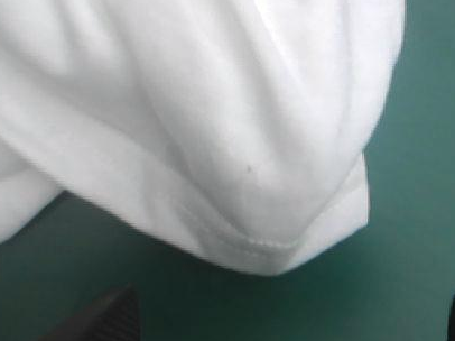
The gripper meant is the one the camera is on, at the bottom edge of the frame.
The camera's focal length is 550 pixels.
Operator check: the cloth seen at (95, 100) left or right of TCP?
left
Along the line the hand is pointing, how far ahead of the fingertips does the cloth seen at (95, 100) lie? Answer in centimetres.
4.9
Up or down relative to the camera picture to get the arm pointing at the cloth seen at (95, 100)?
up
